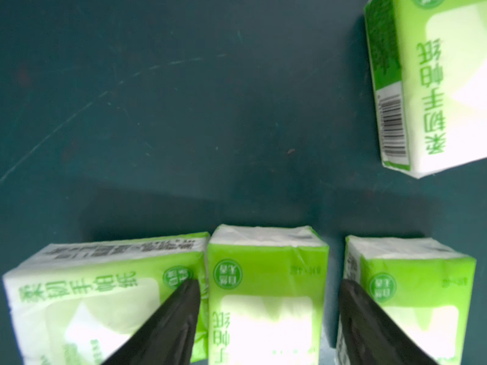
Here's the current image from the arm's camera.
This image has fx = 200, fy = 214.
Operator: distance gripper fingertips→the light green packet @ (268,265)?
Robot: approximately 1.8cm
